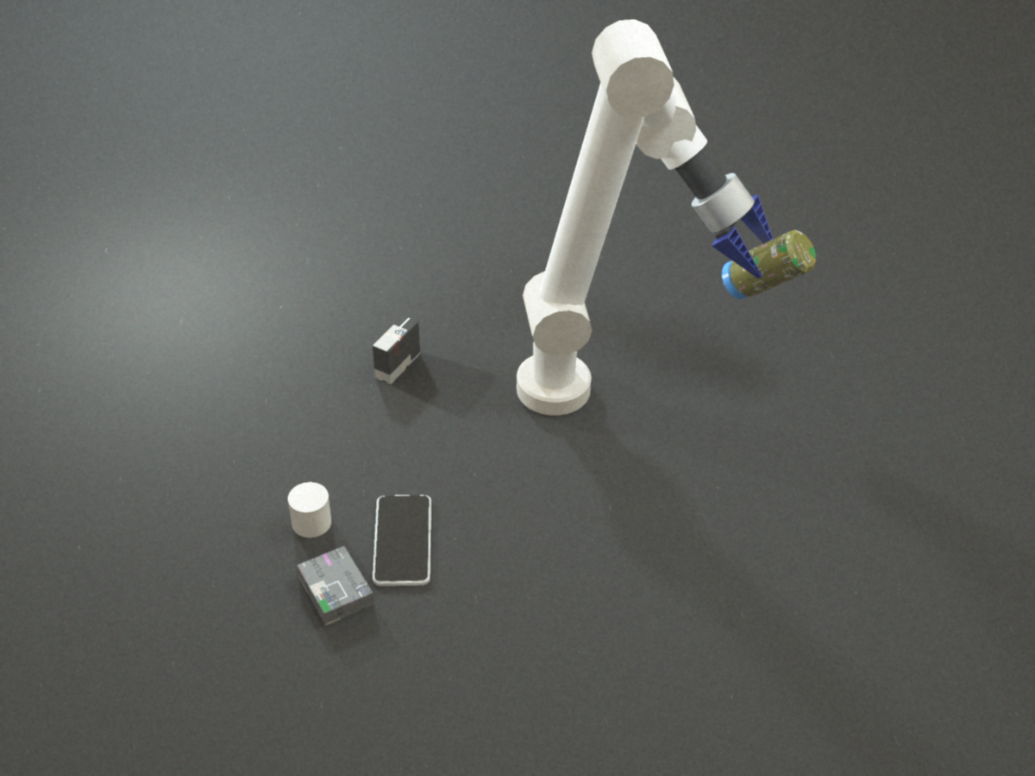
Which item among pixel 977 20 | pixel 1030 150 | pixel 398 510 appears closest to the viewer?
pixel 398 510

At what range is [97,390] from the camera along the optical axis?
1.988 metres

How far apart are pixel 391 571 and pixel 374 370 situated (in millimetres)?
386

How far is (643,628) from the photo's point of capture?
5.514 feet

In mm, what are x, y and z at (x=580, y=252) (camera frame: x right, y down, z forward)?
(85, -184, 1783)

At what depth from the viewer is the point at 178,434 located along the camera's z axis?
192.1cm

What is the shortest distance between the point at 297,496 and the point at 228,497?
12.7 cm

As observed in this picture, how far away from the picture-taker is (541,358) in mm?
1921

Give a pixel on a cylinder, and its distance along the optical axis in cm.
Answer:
(310, 510), 175.0 cm

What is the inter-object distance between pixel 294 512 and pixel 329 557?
0.082m

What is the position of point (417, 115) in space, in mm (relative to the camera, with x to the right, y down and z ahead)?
(-196, -531, 2564)

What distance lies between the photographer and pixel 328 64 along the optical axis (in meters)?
2.704

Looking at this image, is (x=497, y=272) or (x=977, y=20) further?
(x=977, y=20)

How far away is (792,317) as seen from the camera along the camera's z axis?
2.135 metres

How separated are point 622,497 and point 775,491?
0.219 meters

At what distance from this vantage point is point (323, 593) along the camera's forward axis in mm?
1682

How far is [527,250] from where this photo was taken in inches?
88.80
